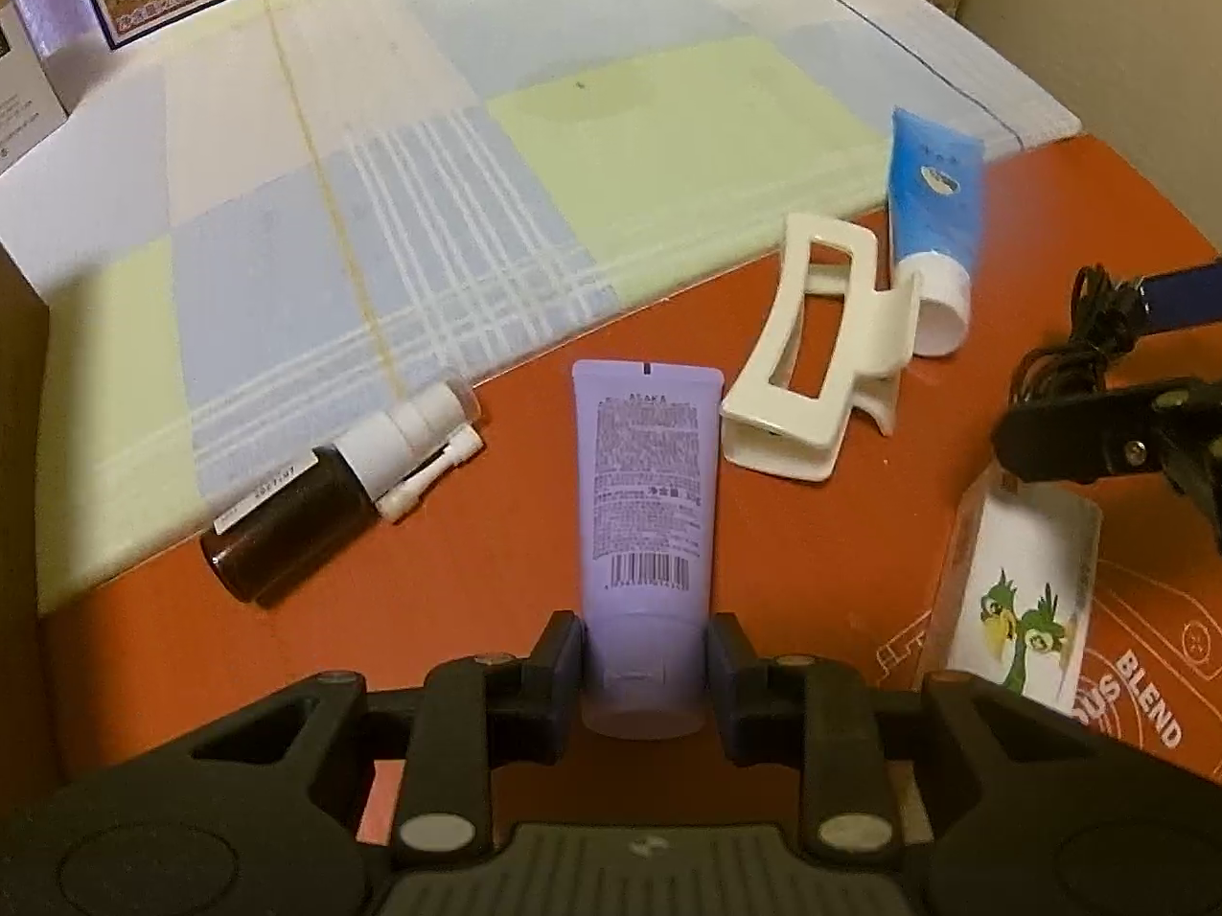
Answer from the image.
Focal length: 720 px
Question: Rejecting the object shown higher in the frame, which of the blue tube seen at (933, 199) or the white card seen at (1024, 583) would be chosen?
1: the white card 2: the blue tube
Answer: 1

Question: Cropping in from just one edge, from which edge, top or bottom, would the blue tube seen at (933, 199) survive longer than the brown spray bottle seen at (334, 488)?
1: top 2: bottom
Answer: 2

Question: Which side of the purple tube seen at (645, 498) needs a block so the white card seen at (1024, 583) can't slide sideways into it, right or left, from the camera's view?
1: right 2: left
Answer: 1

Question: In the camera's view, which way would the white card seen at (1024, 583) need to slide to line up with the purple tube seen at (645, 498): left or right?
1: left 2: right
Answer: 1

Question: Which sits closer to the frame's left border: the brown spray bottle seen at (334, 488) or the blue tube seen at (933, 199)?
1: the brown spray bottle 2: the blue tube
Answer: 1

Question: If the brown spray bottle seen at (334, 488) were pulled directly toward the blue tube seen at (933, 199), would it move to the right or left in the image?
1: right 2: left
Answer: 1

